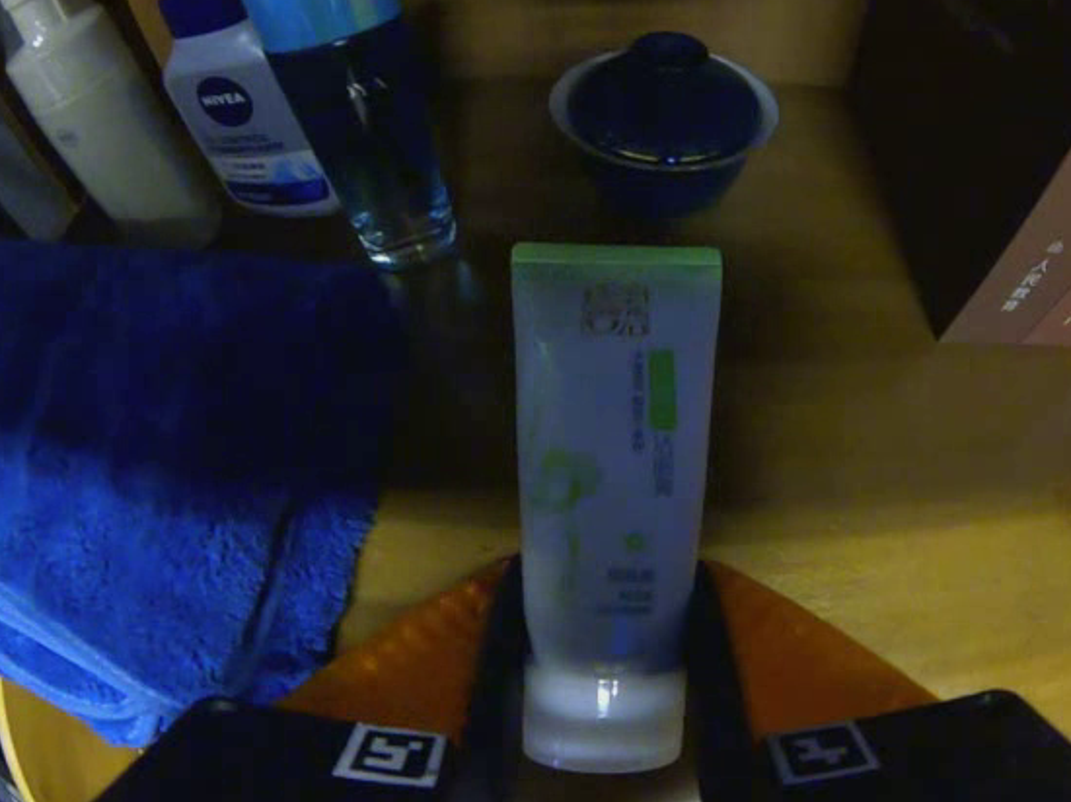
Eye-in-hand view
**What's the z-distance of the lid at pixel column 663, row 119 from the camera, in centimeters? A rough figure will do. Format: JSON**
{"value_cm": 18}

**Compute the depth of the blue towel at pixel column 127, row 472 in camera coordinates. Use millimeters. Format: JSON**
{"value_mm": 106}

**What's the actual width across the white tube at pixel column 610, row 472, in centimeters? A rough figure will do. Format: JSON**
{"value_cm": 3}

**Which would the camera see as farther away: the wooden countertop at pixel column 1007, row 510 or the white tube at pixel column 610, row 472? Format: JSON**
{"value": "wooden countertop"}

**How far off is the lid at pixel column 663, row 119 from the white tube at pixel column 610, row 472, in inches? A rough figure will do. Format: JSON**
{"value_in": 5}

